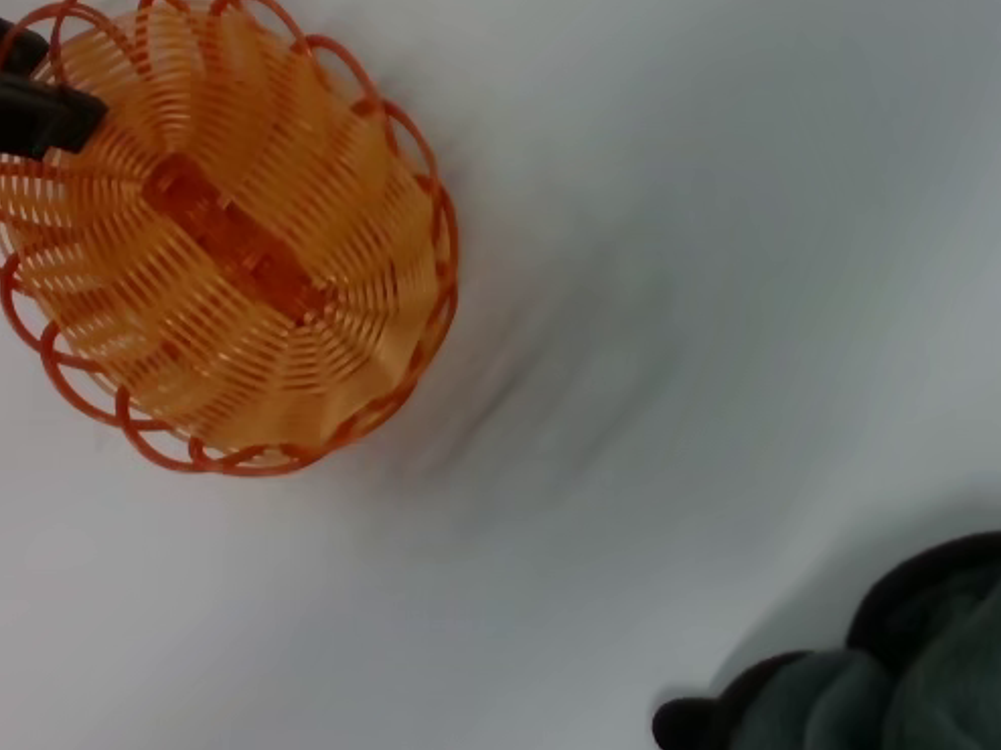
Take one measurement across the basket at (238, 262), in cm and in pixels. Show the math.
Real size ≈ 15.6 cm
Edges: (53, 4), (363, 433)
Size in the image = √((363 − 53)² + (433 − 4)²) = 529 px
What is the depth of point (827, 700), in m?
0.290
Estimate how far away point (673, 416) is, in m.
0.342
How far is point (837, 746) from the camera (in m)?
0.277
